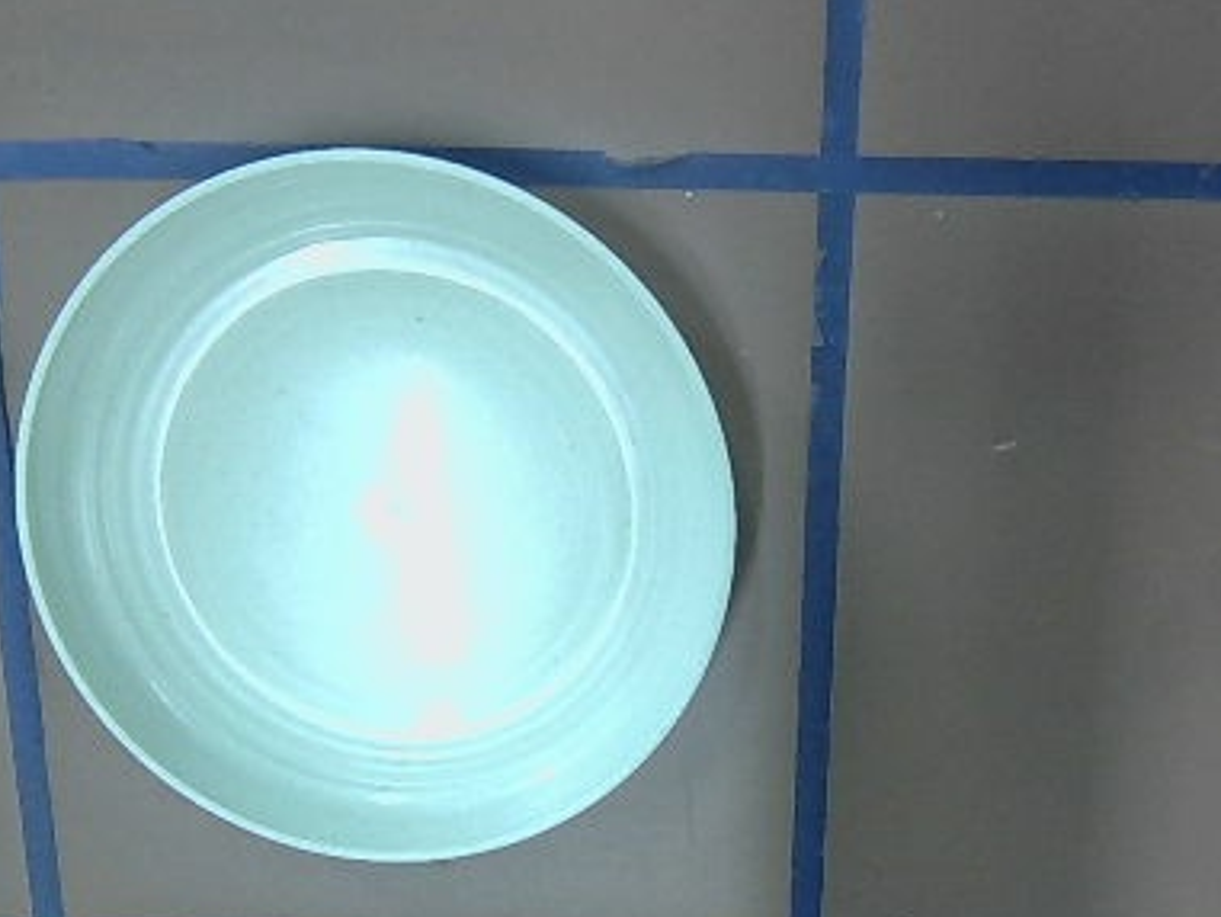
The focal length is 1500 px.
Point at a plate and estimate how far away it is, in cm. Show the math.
Location: (376, 514)
Edge pixels: (20, 504), (732, 504)
Apparent size = 732 − 20 = 712 px
True size ≈ 19.5 cm
Distance = focal length × true size / apparent size = 1500 × 19.5 / 712 = 41.1 cm
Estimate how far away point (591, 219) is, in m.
0.411
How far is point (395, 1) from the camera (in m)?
0.396
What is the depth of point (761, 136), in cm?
40.4
